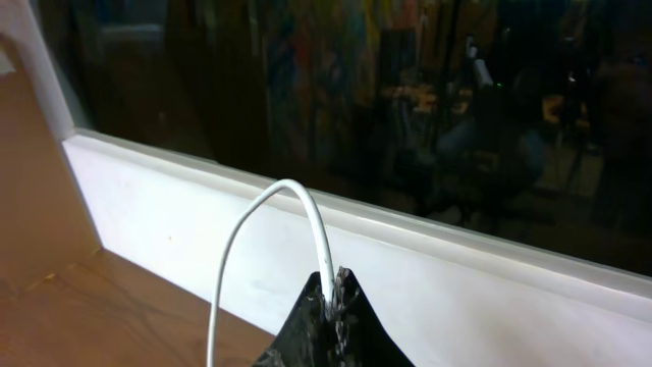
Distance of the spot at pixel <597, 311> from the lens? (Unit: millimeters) 393 millimeters
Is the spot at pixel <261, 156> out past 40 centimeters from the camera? Yes
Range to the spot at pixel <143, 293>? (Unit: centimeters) 87.6 centimeters
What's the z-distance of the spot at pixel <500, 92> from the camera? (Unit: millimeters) 402 millimeters
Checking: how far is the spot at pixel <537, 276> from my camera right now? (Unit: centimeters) 41.6 centimeters
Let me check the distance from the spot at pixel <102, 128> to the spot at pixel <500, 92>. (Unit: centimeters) 91.3 centimeters
